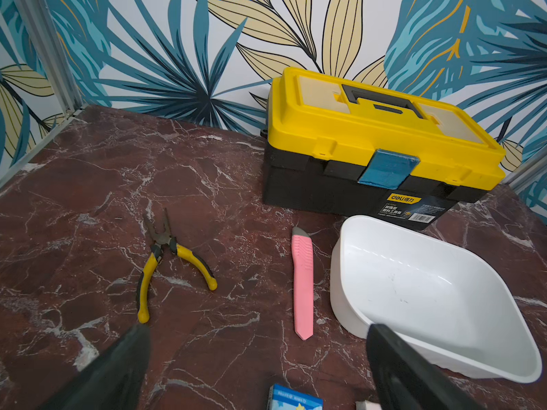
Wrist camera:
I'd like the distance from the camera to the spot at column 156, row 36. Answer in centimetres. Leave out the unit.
44.1
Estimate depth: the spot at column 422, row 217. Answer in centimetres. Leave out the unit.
44.3
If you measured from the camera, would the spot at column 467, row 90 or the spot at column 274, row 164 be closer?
spot at column 274, row 164
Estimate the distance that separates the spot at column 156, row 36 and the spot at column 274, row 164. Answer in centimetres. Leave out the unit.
36.5
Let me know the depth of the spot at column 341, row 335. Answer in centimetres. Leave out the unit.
31.6
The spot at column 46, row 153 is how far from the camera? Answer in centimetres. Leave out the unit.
38.0
